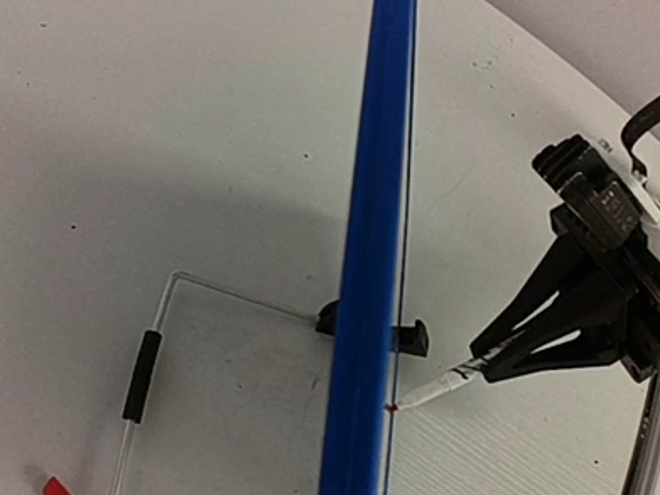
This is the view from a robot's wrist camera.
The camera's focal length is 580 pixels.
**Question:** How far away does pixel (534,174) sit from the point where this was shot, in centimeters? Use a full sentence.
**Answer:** The range from the camera to pixel (534,174) is 52.8cm.

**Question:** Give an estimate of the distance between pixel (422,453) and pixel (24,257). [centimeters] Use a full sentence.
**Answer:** The actual distance between pixel (422,453) and pixel (24,257) is close to 27.9cm.

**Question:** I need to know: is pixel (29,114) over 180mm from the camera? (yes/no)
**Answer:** yes

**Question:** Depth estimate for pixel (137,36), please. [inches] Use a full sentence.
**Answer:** The distance from the camera to pixel (137,36) is 17.8in.

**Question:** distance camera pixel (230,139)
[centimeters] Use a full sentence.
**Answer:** Pixel (230,139) has a depth from the camera of 42.5cm.

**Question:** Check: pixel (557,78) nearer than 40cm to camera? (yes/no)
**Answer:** no

